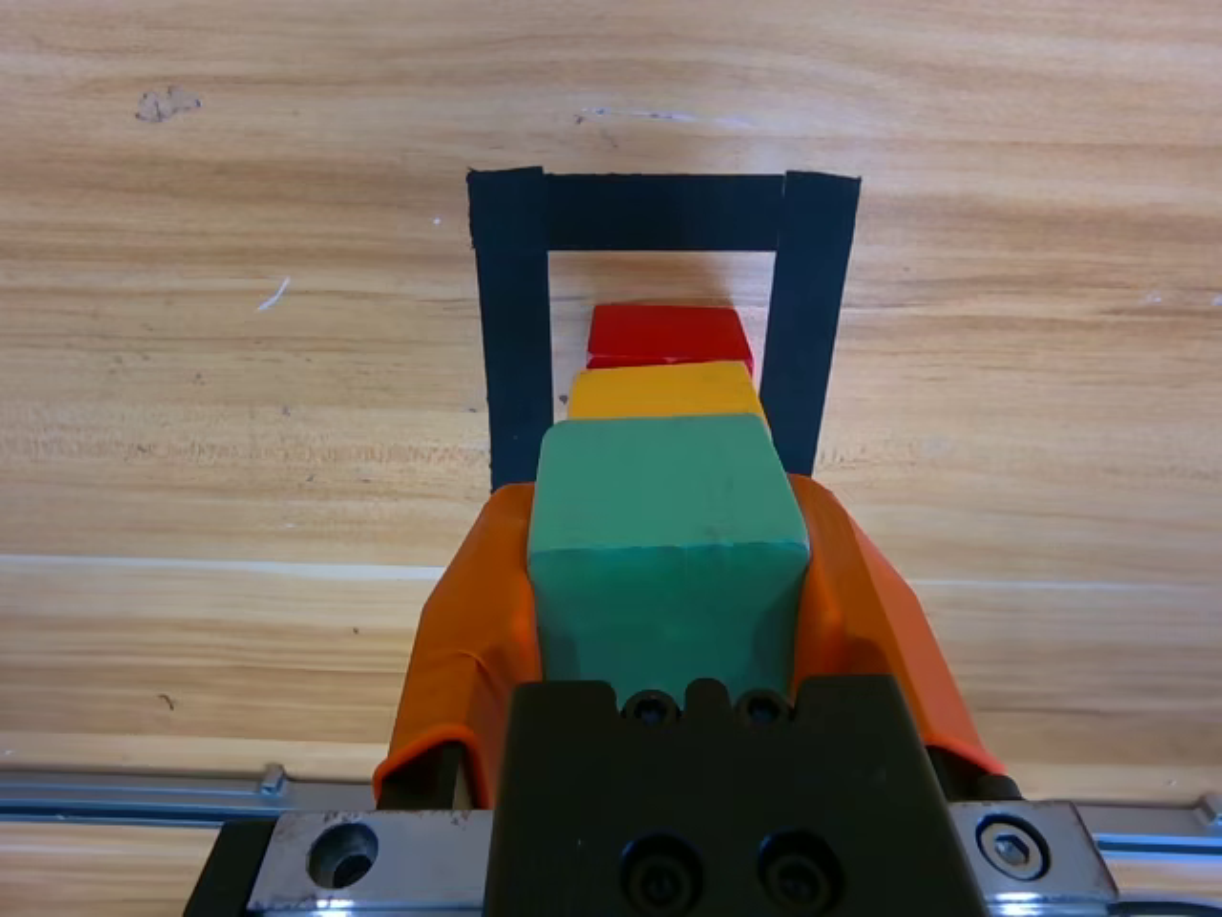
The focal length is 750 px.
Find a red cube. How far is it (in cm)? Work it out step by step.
Position in the image: (669, 335)
Endpoints: (591, 333), (747, 342)
Size in the image = √((747 − 591)² + (342 − 333)²) = 156 px
Physical size ≈ 4.1 cm
Distance from the camera = focal length × physical size / size in the image = 750 × 4.1 / 156 = 19.7 cm
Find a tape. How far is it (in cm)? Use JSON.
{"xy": [510, 325], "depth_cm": 21.7}
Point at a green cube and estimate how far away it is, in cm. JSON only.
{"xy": [663, 554], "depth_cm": 10.8}
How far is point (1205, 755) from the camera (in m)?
0.30
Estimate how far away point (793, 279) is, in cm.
20.8
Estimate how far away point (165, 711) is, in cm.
30.1
